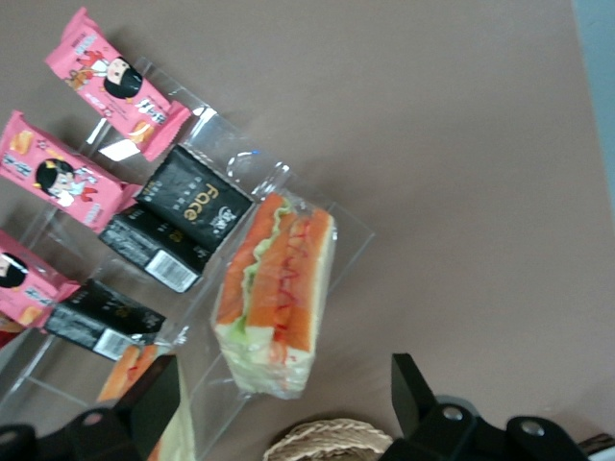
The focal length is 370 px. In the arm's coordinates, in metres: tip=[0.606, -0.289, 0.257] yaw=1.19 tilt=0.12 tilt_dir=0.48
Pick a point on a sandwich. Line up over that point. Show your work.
Sandwich: at (272, 295)
Where the gripper would land: (288, 348)
Offset right in the picture: about -0.007 m
Offset up in the picture: about 0.020 m
Picture right, in the arm's axes = (cos(yaw), sin(yaw)) = (cos(1.19), sin(1.19)) = (0.372, 0.928)
Picture up, in the arm's axes = (-sin(yaw), cos(yaw)) = (-0.928, 0.372)
Move = offset right * picture right + offset up * picture up = -0.007 * (0.372, 0.928) + 0.020 * (-0.928, 0.372) = (-0.021, 0.001) m
New position = tip + move = (0.606, -0.289) + (-0.021, 0.001) = (0.585, -0.288) m
Distance to move = sqrt((-0.021)^2 + 0.001^2) = 0.021 m
Lined up already (within 0.02 m)? 0.021 >= 0.02, so no
